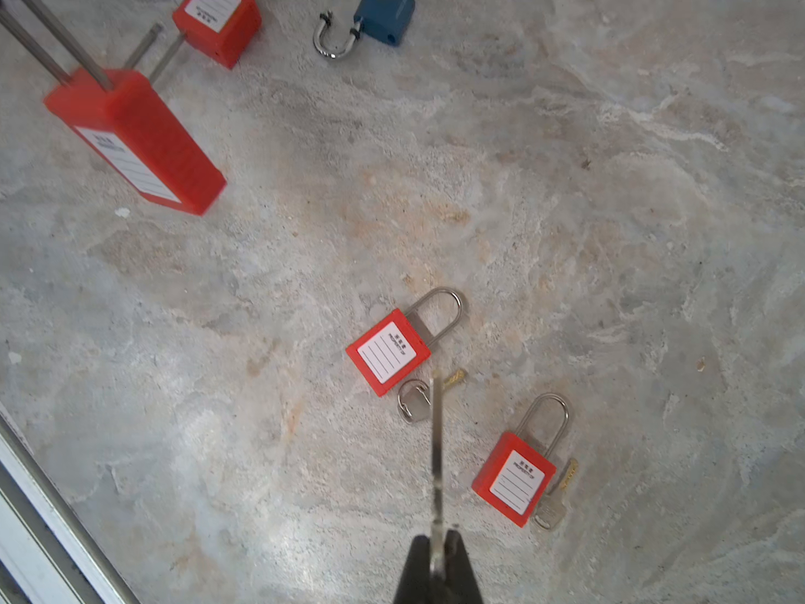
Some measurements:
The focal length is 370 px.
1. With sorted(objs, key=lambda o: -o.x), would the key located at column 550, row 514 appear after or before a detection at the image's centre column?
A) after
B) before
B
2. Which side of the key located at column 550, row 514 needs a block so the blue padlock located at column 386, row 30 can't slide sideways into it, right or left, from the camera's view?
A) left
B) right
A
3. In a copy of this image mirrored top-to-bottom, is the blue padlock located at column 386, row 30 to the right or left of the red padlock located at column 517, row 473?
A) right
B) left
B
